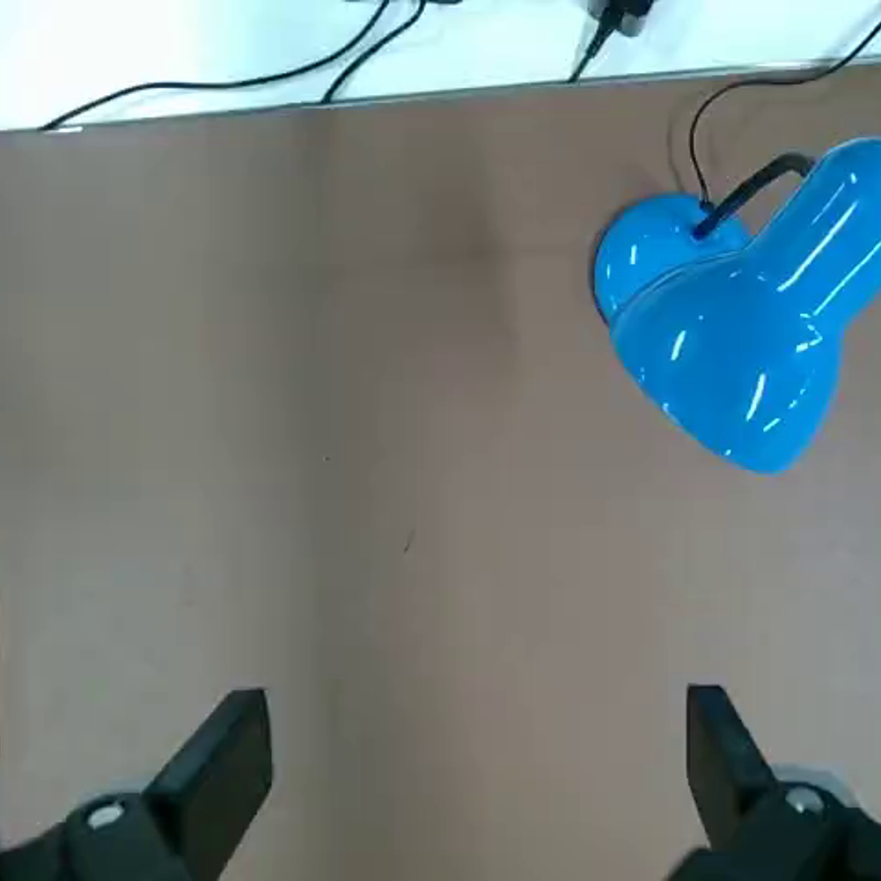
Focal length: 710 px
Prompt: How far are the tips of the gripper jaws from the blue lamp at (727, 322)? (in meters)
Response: I'd put it at 0.188 m.

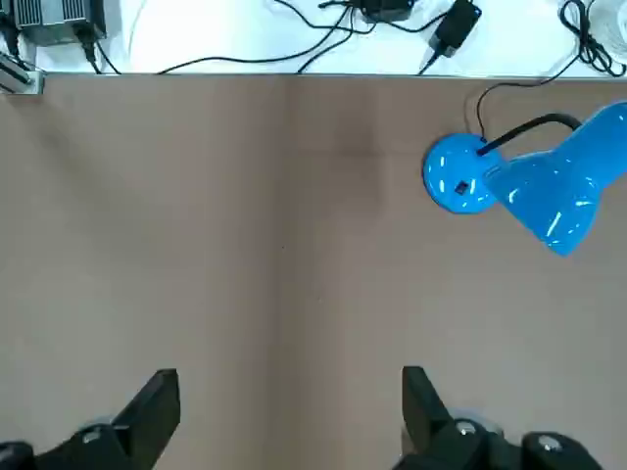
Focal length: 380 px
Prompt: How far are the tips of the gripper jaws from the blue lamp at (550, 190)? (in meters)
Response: I'd put it at 0.279 m.

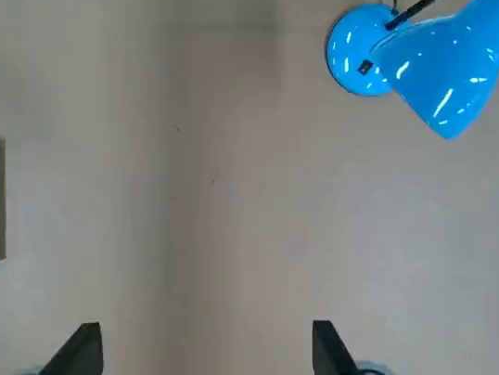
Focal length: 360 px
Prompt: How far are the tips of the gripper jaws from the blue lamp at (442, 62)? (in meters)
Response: I'd put it at 0.251 m.

